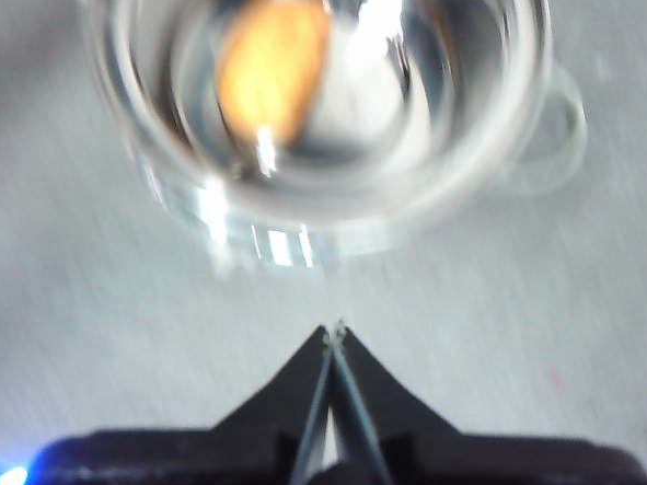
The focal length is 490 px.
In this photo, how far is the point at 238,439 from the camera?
58 mm

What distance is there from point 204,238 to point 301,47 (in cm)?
15.5

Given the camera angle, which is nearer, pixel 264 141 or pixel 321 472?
pixel 321 472

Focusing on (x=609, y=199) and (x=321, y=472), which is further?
(x=609, y=199)

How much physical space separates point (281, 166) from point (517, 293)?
0.691 ft

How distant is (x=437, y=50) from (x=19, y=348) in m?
0.367

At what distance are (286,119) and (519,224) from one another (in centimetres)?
20.6

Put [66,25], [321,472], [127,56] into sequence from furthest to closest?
[66,25], [127,56], [321,472]

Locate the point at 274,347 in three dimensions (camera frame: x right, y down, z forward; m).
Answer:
(-0.037, 0.079, 0.372)

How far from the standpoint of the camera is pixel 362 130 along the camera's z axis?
1.223 ft

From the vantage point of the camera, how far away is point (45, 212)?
36.7 cm

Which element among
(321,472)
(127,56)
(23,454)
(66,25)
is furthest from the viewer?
(66,25)

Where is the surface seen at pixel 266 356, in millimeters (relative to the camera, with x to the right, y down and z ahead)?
(-43, 85, 371)

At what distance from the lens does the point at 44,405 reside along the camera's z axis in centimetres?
35.6

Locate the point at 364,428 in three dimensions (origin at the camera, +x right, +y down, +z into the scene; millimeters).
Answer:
(7, 32, 84)

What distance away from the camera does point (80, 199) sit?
1.214ft

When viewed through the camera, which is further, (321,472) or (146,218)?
(146,218)

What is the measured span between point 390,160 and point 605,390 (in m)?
0.250

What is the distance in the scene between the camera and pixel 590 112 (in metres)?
0.402

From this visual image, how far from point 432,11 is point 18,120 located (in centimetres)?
31.1

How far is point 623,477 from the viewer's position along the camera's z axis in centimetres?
5.3

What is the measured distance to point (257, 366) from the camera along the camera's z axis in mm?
370

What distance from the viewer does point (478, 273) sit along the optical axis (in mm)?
387
